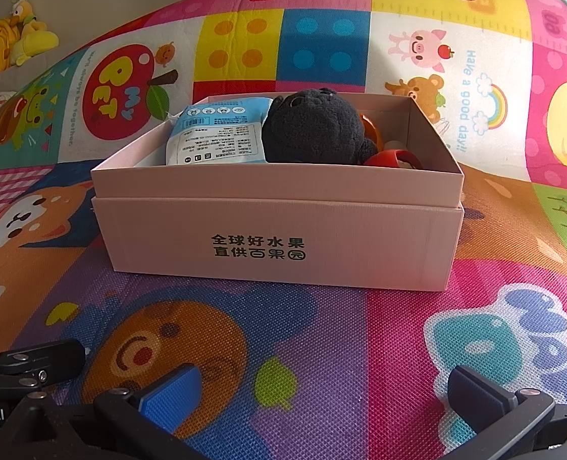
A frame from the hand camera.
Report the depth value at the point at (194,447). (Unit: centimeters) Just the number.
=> 12.4
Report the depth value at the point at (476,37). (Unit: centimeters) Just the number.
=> 36.0
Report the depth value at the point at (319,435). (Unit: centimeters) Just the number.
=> 12.6
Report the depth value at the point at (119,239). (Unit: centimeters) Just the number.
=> 20.7
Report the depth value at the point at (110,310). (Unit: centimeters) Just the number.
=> 19.4
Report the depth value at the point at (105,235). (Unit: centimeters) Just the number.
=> 20.7
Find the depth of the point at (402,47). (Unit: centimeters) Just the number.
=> 37.8
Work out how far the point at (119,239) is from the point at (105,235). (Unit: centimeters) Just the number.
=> 1.0
